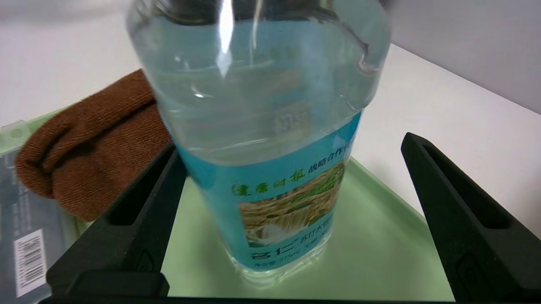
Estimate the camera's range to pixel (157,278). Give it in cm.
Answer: 6.3
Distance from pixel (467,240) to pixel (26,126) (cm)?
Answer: 30.9
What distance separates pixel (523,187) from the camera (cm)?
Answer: 19.6
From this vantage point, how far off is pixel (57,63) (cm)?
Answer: 29.9
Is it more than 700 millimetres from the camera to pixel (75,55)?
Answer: No
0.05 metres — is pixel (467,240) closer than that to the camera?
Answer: No
